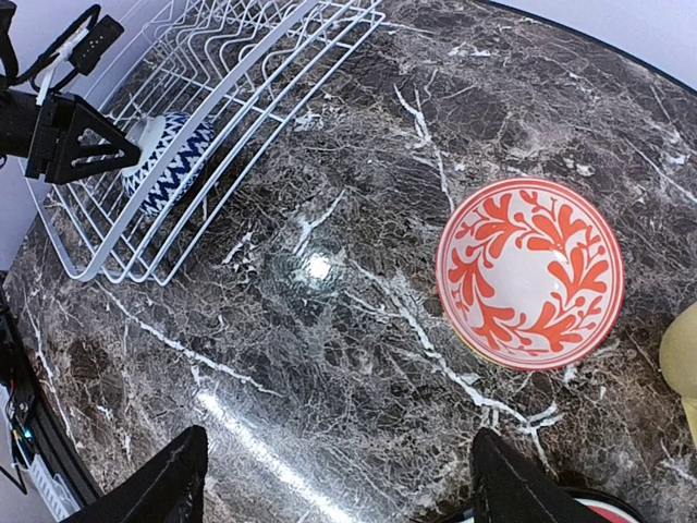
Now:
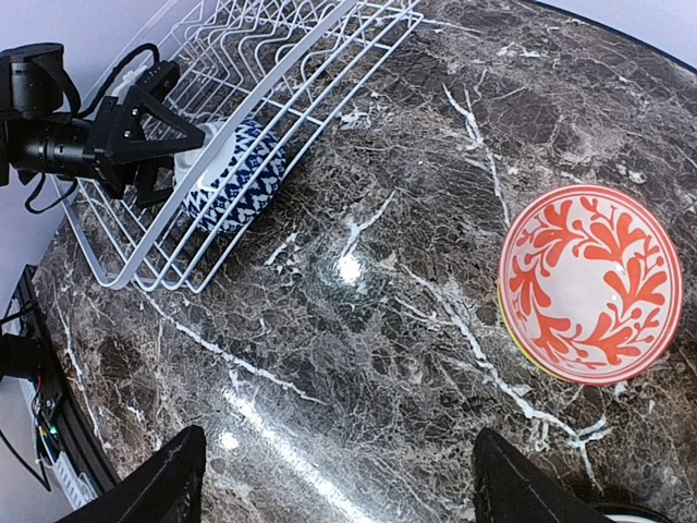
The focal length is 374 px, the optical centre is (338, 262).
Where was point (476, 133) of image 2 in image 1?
[424, 131]
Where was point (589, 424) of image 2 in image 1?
[540, 410]
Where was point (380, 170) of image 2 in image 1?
[331, 169]
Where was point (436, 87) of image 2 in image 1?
[387, 88]
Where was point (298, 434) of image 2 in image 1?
[258, 425]
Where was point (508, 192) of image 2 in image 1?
[454, 187]
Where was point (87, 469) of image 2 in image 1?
[61, 469]
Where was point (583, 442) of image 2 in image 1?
[534, 429]
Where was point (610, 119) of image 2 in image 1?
[559, 114]
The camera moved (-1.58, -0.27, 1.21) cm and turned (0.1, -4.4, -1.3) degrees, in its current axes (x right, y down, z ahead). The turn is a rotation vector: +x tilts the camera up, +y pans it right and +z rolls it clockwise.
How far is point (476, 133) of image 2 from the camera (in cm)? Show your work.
In image 1: (424, 131)
Lens distortion: too large to triangulate
Estimated depth: about 29.3 cm
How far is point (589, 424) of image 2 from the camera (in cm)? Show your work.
In image 1: (540, 410)
Lens distortion: too large to triangulate
Estimated depth: about 19.9 cm
